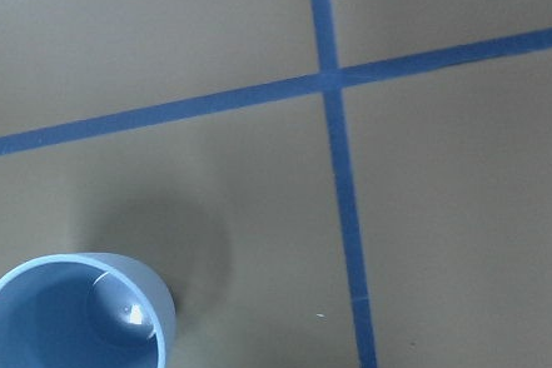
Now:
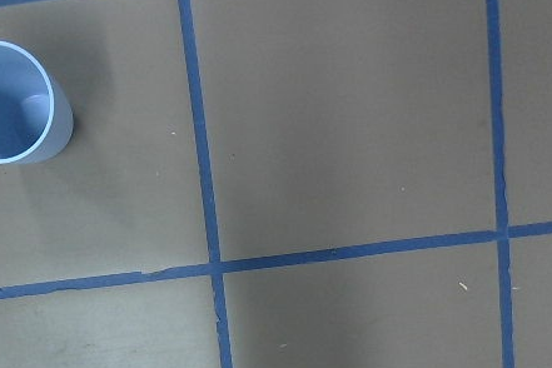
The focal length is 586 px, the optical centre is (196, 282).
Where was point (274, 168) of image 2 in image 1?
[474, 362]
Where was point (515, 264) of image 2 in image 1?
out of view
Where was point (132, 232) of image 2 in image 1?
out of view
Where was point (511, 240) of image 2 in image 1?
out of view
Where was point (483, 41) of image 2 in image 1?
out of view
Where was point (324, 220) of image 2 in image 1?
out of view
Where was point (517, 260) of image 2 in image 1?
out of view
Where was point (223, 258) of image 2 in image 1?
out of view
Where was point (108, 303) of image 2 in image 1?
out of view
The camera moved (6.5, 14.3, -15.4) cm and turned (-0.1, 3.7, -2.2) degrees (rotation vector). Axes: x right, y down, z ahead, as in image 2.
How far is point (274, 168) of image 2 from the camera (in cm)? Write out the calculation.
Same point in image 1: (474, 362)
Lens distortion: small
Corrected for the turn = (474, 362) rotated by (0.1, -3.7, 2.2) degrees = (426, 368)
Disparity in y = 368 - 168 = 200 px
Pixels from centre = 368 - 282 = 86 px
Depth = (focal length · move down - pixels from centre · move ahead) / disparity = (586 · 14.3 - 86 · (-15.4)) / 200 = (8379.8 - (-1324.4)) / 200 = 9704.2 / 200 = 48.5 cm
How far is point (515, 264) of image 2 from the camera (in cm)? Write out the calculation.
Same point in image 1: out of view, so can't triangulate
Depth ≈ 49.0 cm
